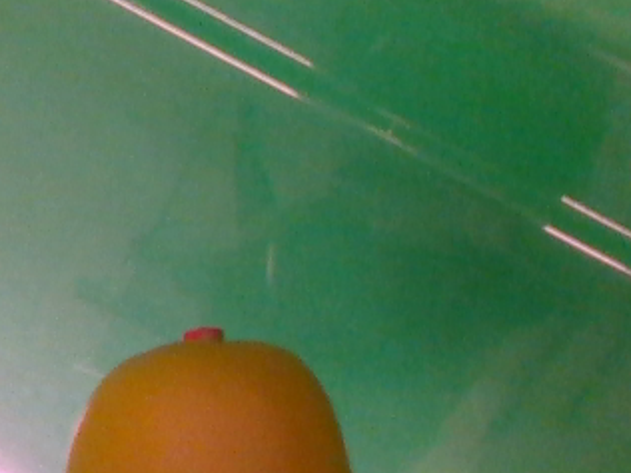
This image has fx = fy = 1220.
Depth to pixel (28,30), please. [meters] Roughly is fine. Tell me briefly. The depth of pixel (28,30) is 0.25 m.
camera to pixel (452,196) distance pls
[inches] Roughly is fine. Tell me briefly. The distance from the camera to pixel (452,196) is 10 in.
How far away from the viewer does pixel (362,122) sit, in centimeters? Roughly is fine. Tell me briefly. From the viewpoint of this photo, pixel (362,122) is 25 cm away.
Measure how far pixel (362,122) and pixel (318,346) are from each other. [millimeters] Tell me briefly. The distance from pixel (362,122) to pixel (318,346) is 47 mm.
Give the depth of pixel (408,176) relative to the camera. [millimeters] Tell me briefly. From the viewpoint of this photo, pixel (408,176) is 248 mm away.
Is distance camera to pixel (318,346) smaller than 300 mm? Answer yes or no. Yes.
